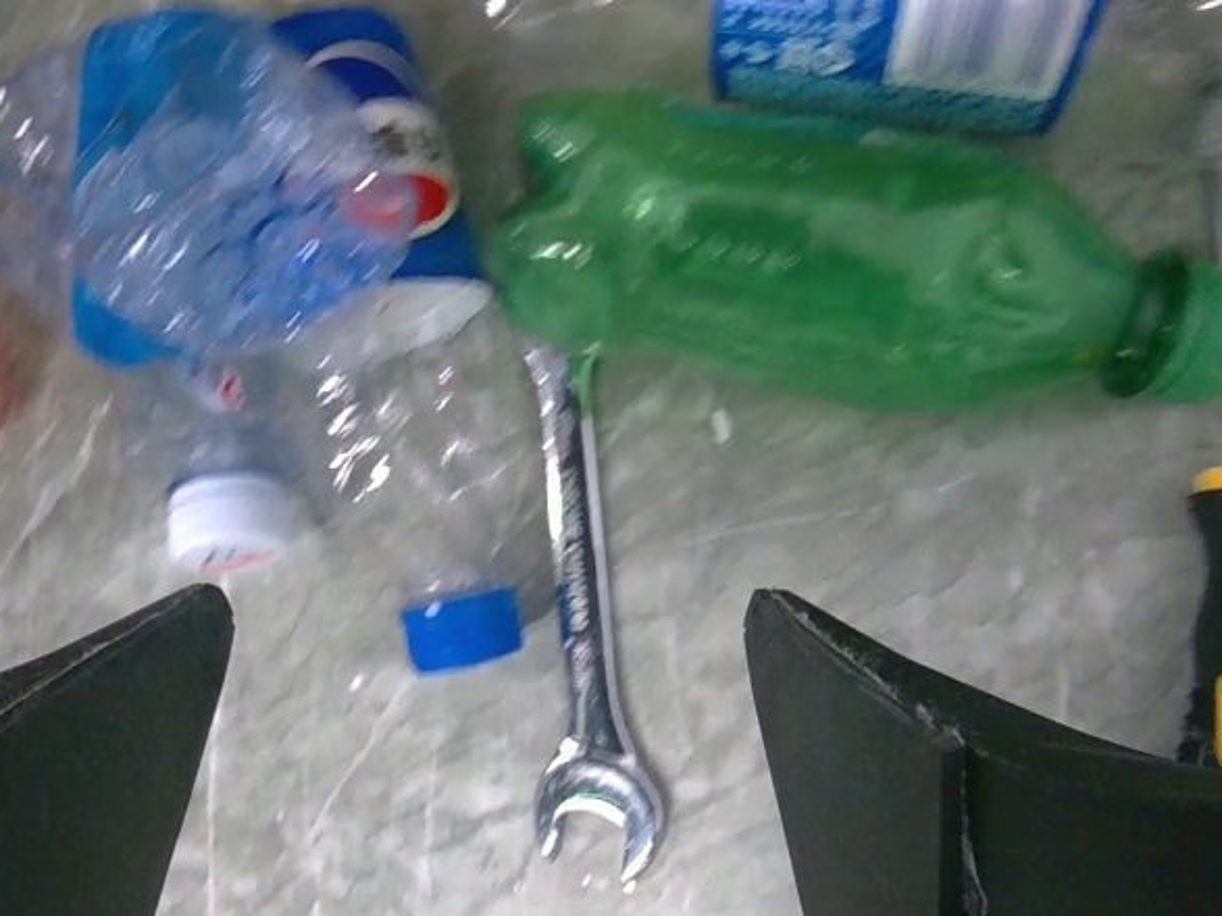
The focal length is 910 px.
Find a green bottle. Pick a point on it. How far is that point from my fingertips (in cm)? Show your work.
Where the fingertips would meet: at (487, 609), depth: about 14.9 cm
Green bottle: at (858, 261), depth: about 18.3 cm
Ahead = object depth - fingertip depth = 18.3 - 14.9 = 3.4 cm
Right of the fingertips: about 7.4 cm
Down from the fingertips: about -6.6 cm
Straight-line distance = sqrt(ahead^2 + right^2 + down^2) = sqrt(3.4^2 + 7.4^2 + (-6.6)^2) = 10.5 cm
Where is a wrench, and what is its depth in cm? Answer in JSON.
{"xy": [594, 781], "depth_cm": 23.7}
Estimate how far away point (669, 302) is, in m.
0.198
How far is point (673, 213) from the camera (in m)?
0.185
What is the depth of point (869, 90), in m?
0.198
